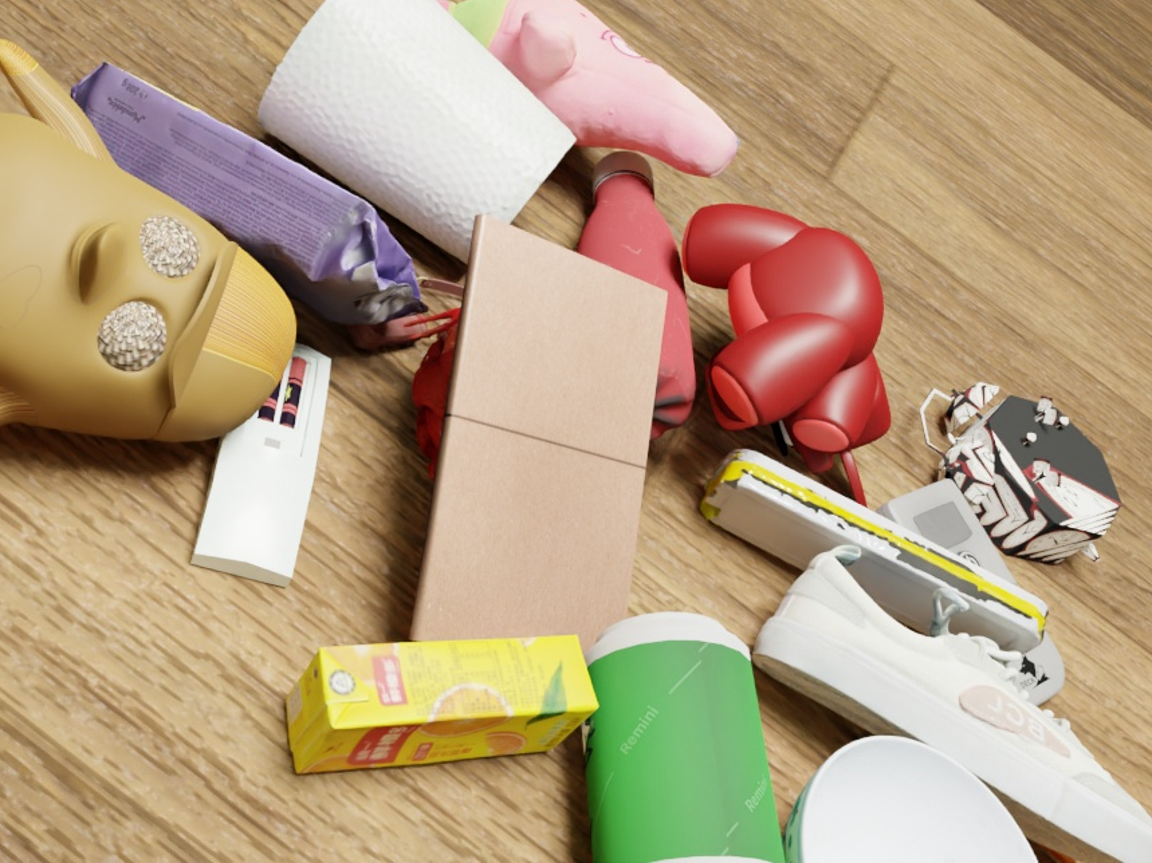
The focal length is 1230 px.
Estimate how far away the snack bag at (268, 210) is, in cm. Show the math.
Edge pixels: (94, 70), (414, 314)
Actual span parallel to the image plane ≈ 21.7 cm
Span in pixels = sqrt((414 - 94)^2 + (314 - 70)^2) = 402 px
Distance from the camera = focal length * actual span / span in pixels = 1230 * 21.7 / 402 = 66.4 cm
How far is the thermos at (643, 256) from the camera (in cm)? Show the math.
Edge pixels: (597, 162), (687, 418)
Actual span parallel to the image plane ≈ 17.7 cm
Span in pixels = sqrt((687 - 597)^2 + (418 - 162)^2) = 271 px
Distance from the camera = focal length * actual span / span in pixels = 1230 * 17.7 / 271 = 80.3 cm
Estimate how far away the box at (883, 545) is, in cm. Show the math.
Edge pixels: (712, 475), (1039, 643)
Actual span parallel to the image plane ≈ 21.9 cm
Span in pixels = sqrt((1039 - 712)^2 + (643 - 475)^2) = 368 px
Distance from the camera = focal length * actual span / span in pixels = 1230 * 21.9 / 368 = 73.2 cm
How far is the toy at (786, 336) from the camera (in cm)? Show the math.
Edge pixels: (700, 208), (865, 502)
Actual span parallel to the image plane ≈ 21.3 cm
Span in pixels = sqrt((865 - 700)^2 + (502 - 208)^2) = 337 px
Distance from the camera = focal length * actual span / span in pixels = 1230 * 21.3 / 337 = 77.7 cm
